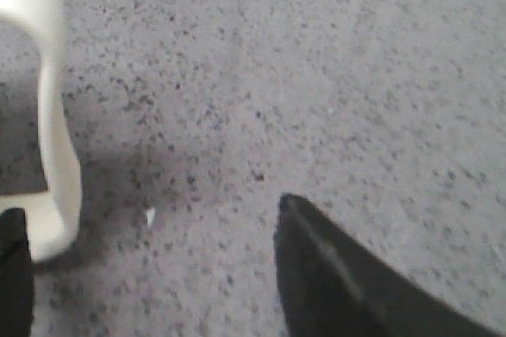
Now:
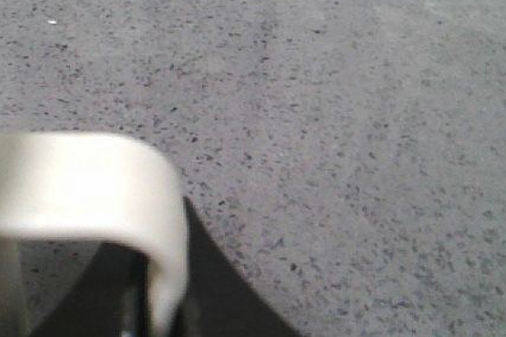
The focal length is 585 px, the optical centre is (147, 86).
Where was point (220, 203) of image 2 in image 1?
[195, 68]
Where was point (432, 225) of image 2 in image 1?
[383, 79]
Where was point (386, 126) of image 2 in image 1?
[347, 1]
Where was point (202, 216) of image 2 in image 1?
[179, 78]
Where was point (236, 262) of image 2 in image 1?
[208, 112]
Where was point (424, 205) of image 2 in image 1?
[377, 63]
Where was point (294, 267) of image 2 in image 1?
[259, 114]
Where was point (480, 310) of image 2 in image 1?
[420, 141]
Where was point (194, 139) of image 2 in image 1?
[172, 18]
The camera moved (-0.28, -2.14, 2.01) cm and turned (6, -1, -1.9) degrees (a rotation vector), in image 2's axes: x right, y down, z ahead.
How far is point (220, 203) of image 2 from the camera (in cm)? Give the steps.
In image 1: (195, 68)
Lens distortion: small
With the camera's turn undone = (195, 68) rotated by (-6, 1, 1.9) degrees = (205, 131)
Disparity in y = 131 - 203 = -72 px
Pixels from centre = 131 - 86 = 45 px
Depth = (focal length * move down - pixels from centre * move ahead) / disparity = (585 * (-2.14) - 45 * 2.01) / (-72) = (-1251.9 - 90.45) / (-72) = -1342.35 / (-72) = 18.6 cm
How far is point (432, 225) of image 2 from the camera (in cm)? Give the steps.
In image 1: (383, 79)
Lens distortion: small
With the camera's turn undone = (383, 79) rotated by (-6, 1, 1.9) degrees = (395, 149)
Disparity in y = 149 - 225 = -76 px
Pixels from centre = 149 - 86 = 63 px
Depth = (focal length * move down - pixels from centre * move ahead) / disparity = (585 * (-2.14) - 63 * 2.01) / (-76) = (-1251.9 - 126.63) / (-76) = -1378.53 / (-76) = 18.1 cm
